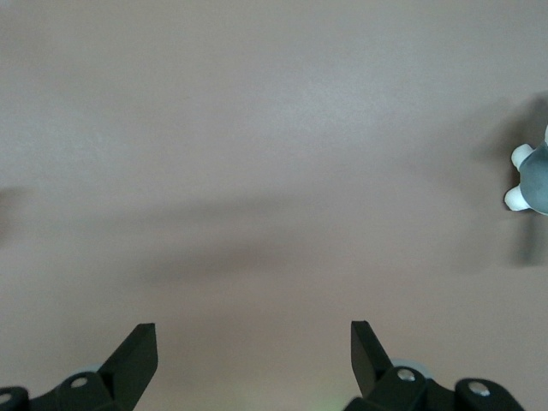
Report the depth value at point (250, 29).
[a] 153 mm
[b] 533 mm
[c] 286 mm
[d] 82 mm
b
what's the real distance point (224, 34) to point (479, 304)
[a] 450 mm
[b] 213 mm
[c] 310 mm
[d] 653 mm
d
Please report the distance between the lens and point (366, 62).
[a] 246 mm
[b] 538 mm
b
